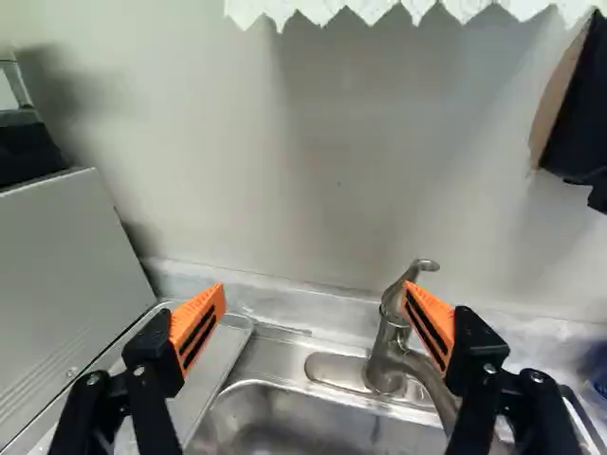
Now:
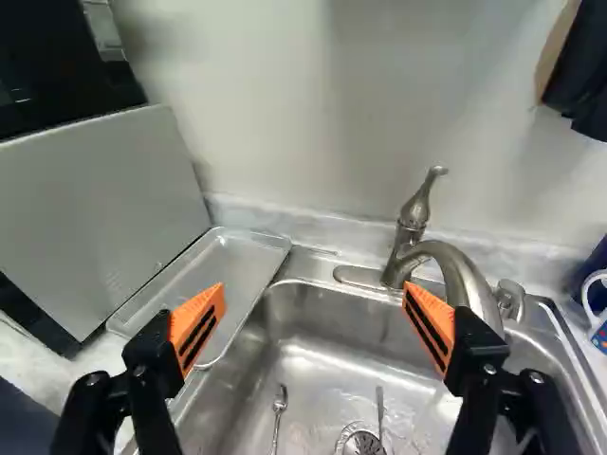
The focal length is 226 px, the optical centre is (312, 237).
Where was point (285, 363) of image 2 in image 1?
out of view
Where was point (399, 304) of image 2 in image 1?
[389, 413]
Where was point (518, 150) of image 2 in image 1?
[515, 219]
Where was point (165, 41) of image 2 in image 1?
[97, 98]
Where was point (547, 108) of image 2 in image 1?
[547, 173]
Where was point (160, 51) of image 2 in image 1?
[93, 108]
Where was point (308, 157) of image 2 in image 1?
[271, 224]
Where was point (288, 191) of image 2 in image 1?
[250, 259]
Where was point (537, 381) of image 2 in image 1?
on the gripper
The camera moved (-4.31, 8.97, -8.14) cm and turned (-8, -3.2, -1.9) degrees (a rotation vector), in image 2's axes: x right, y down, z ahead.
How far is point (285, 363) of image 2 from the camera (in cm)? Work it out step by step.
In image 1: out of view, so can't triangulate
Depth ≈ 54.5 cm
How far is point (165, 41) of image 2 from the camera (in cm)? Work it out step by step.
In image 1: (97, 98)
Lens distortion: too large to triangulate
Depth ≈ 42.6 cm
